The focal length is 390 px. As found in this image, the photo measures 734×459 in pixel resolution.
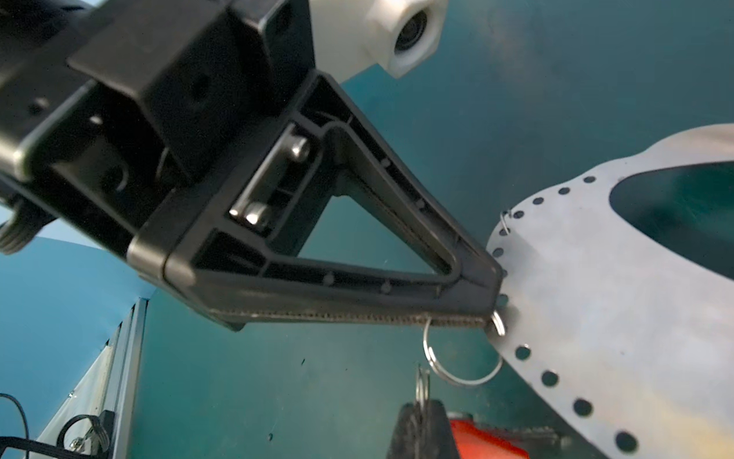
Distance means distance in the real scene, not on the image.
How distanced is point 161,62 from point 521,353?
0.399ft

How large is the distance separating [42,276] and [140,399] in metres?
0.293

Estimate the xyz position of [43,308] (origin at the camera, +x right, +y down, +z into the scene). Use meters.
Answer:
(-0.440, 0.098, 0.617)

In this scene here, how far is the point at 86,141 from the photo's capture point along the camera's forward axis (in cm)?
9.7

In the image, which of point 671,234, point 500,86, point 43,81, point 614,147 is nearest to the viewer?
point 43,81

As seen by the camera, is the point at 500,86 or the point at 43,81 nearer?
the point at 43,81

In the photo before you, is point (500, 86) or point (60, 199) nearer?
point (60, 199)

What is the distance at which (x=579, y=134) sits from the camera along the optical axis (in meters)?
0.172

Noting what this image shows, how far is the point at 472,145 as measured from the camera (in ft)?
0.753

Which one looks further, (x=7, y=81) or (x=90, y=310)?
(x=90, y=310)

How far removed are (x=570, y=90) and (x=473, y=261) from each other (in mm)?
127

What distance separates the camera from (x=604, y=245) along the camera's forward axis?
0.131 metres

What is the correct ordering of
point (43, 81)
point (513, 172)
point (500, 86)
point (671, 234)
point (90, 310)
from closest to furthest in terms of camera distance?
point (43, 81), point (671, 234), point (513, 172), point (500, 86), point (90, 310)

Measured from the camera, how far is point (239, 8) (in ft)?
0.319

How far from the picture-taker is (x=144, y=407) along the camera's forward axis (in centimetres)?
41.1

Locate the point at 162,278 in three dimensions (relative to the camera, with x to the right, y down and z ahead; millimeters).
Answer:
(-50, 11, 107)

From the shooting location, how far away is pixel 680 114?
5.46 inches

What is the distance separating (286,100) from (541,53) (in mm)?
181

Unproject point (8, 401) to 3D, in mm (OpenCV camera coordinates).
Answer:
(-489, 220, 636)

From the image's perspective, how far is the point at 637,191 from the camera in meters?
0.138

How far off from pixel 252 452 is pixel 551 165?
224 millimetres

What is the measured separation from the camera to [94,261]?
61.8 cm

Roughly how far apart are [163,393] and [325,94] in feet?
1.200
